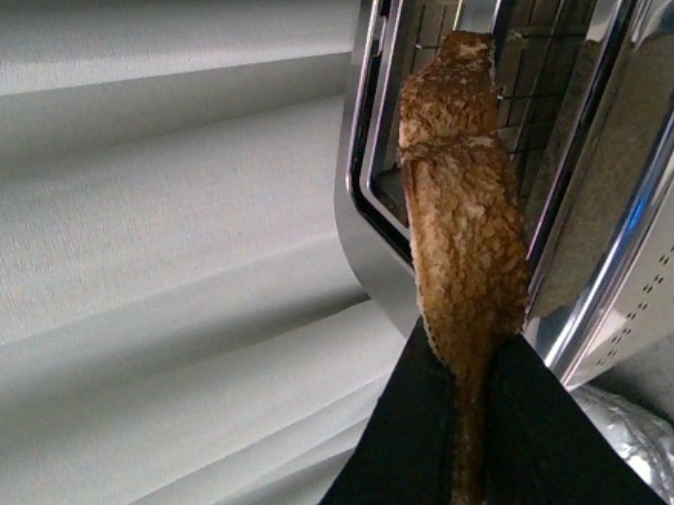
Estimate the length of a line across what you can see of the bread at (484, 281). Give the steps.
Real span ≈ 1.6 cm
Edge pixels: (418, 289), (529, 276)
Span in pixels = √((529 - 418)² + (289 - 276)²) = 112 px
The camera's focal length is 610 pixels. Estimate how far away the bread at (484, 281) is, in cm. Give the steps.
Distance from the camera = focal length × real span / span in pixels = 610 × 1.6 / 112 = 8.7 cm
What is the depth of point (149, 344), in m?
0.413
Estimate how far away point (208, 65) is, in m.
0.298
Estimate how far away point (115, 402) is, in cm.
38.9
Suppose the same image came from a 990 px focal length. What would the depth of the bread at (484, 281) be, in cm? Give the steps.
Distance from the camera = focal length × real span / span in pixels = 990 × 1.6 / 112 = 14.1 cm
